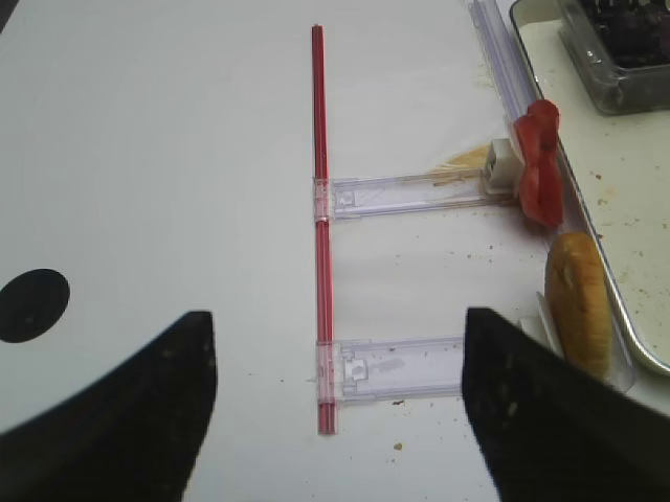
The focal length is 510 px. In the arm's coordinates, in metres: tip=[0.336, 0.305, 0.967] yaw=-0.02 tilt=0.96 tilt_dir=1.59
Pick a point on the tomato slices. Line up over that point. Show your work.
Tomato slices: at (540, 168)
Where the gripper would land: (359, 480)
Offset right in the picture ≈ 0.128 m
Offset up in the picture ≈ 0.178 m
Picture right, in the arm's axes = (cos(yaw), sin(yaw)) = (cos(-0.02), sin(-0.02)) = (1.000, -0.020)
Picture up, in the arm's axes = (-sin(yaw), cos(yaw)) = (0.020, 1.000)
Move = offset right × picture right + offset up × picture up = 0.128 × (1.000, -0.020) + 0.178 × (0.020, 1.000) = (0.132, 0.175) m
Goal = tip + move = (0.336, 0.305) + (0.132, 0.175) = (0.468, 0.480) m
Length of the move = √(0.132² + 0.175²) = 0.219 m
Lined up before moving (within 0.02 m)? 0.219 ≥ 0.02, so no
